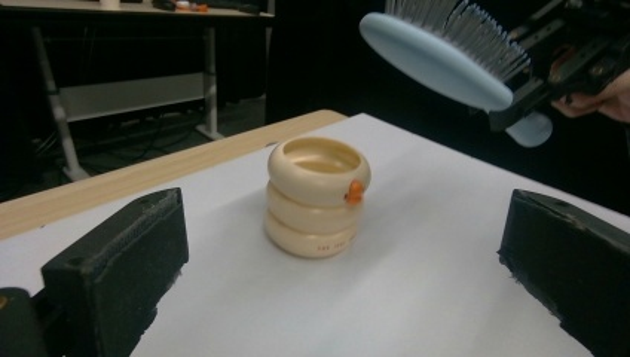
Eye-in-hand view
depth gap point 164,119 vs point 342,176 (m)	1.769
deeper object, point 234,121 vs point 296,247	point 234,121
point 217,34 depth beyond point 15,130 (m)	0.972
depth to point 293,234 (m)	0.313
estimated 3D distance, point 164,119 to point 234,121 (m)	0.437
Distance (point 293,234, point 342,176) (m)	0.077
